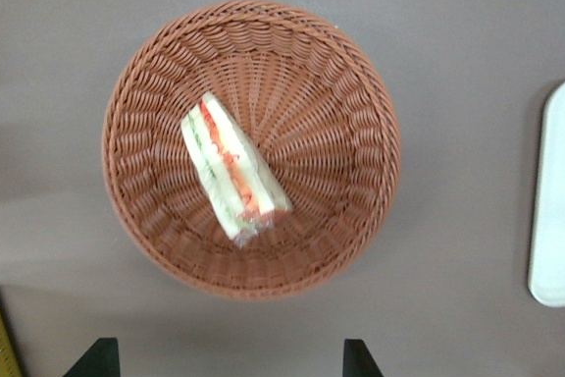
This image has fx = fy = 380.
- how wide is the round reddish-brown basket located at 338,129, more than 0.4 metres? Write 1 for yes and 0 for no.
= 0
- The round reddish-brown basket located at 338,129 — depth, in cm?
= 39.7
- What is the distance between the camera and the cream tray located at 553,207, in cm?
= 43.0
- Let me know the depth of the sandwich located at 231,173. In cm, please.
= 33.0
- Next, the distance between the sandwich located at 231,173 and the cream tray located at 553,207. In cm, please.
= 37.3
